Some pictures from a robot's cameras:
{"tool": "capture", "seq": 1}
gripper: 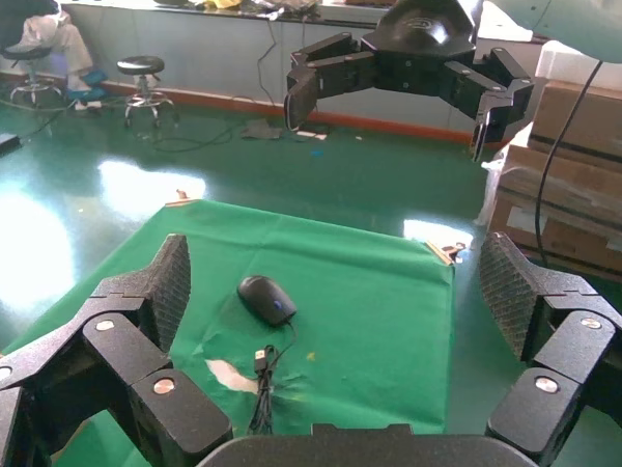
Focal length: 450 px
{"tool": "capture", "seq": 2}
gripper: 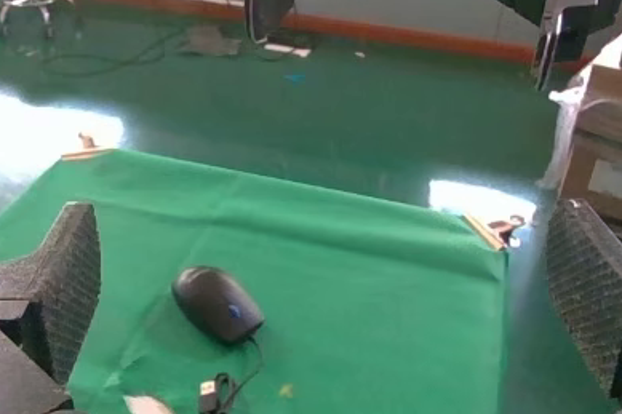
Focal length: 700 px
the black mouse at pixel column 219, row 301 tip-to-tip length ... 96 millimeters
